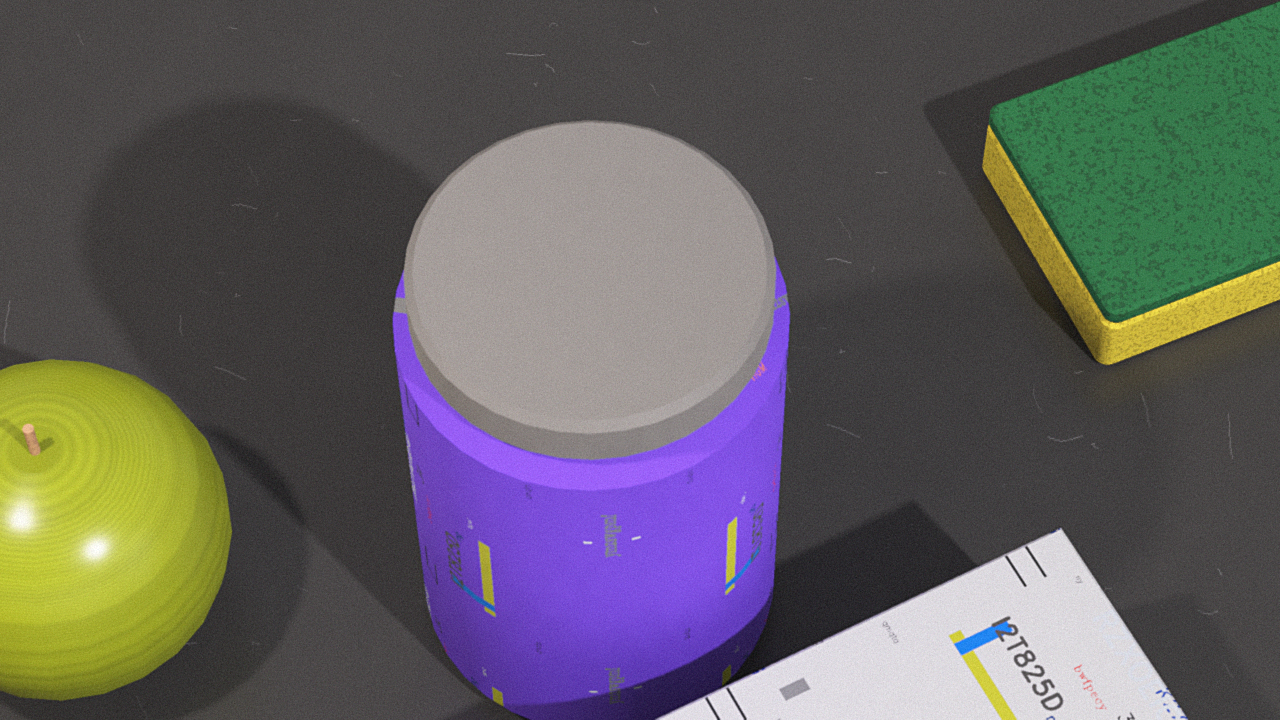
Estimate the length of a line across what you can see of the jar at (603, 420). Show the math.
Physical size: about 8.3 cm
Edge pixels: (404, 420), (782, 420)
Size in the image = 782 - 404 = 378 px
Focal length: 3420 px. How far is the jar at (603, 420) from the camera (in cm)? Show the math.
Distance from the camera = focal length * physical size / size in the image = 3420 * 8.3 / 378 = 75.1 cm
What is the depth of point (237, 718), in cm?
83.4
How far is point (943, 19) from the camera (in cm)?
94.4
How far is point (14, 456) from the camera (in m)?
0.786
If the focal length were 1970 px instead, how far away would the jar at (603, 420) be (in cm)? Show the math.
Distance from the camera = focal length * physical size / size in the image = 1970 * 8.3 / 378 = 43.3 cm
